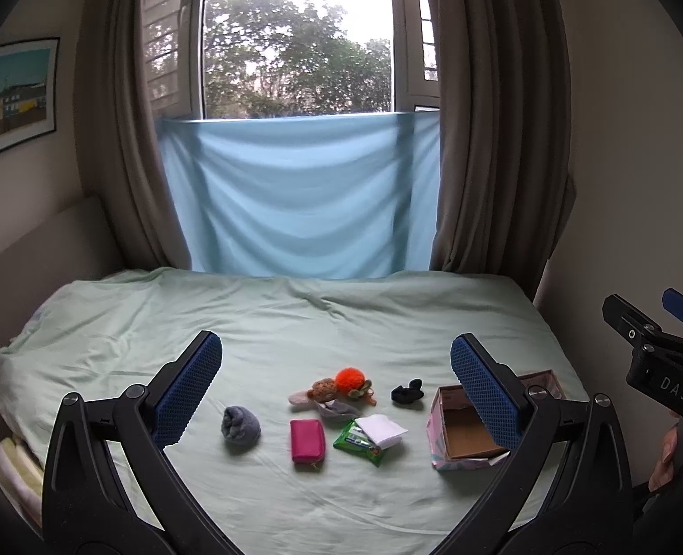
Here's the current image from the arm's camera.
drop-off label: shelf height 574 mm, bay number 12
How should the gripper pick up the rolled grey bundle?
Close the jaws gently around its sides, since it looks soft and will squash.
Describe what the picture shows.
A gripper with two blue-padded jaws faces a bed with a pale green sheet, where several small items and an open box lie in front of a curtained window.
Tell me how far into the scene the spot at 307,264 sits, measured from the camera. No need to be exact.
50 in
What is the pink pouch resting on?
The pale green bed sheet
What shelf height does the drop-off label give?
The label gives a shelf height of 574 mm.
